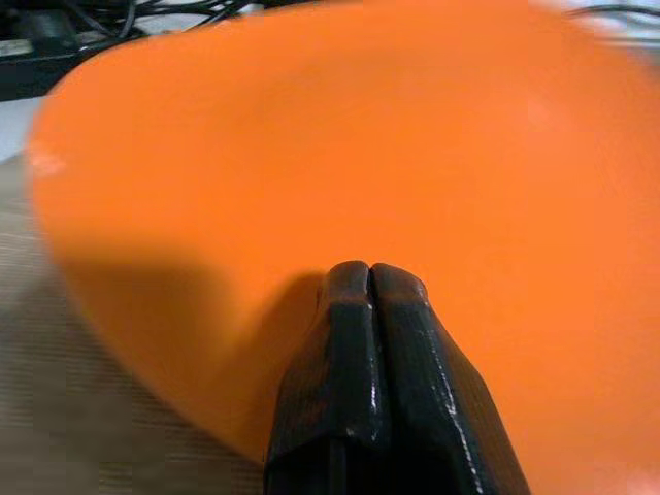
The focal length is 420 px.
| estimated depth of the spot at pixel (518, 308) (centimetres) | 10.9 |
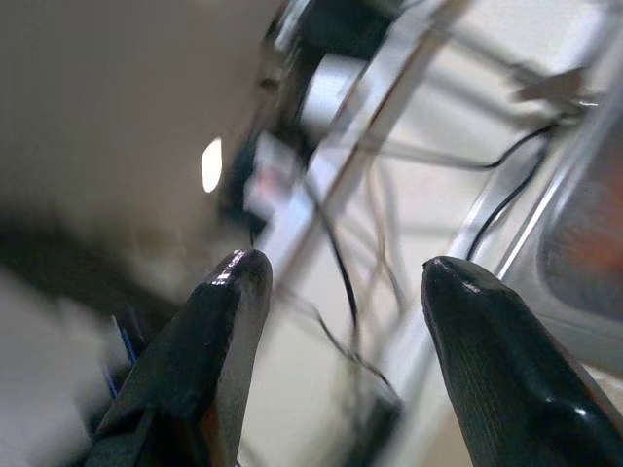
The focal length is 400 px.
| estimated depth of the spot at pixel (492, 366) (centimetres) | 6.8 |
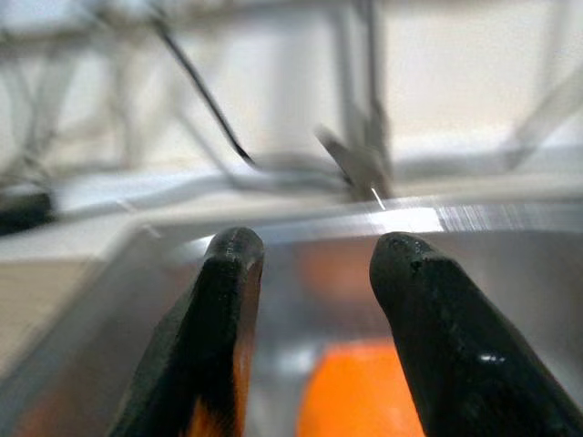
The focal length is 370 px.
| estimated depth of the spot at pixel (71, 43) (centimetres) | 37.9 |
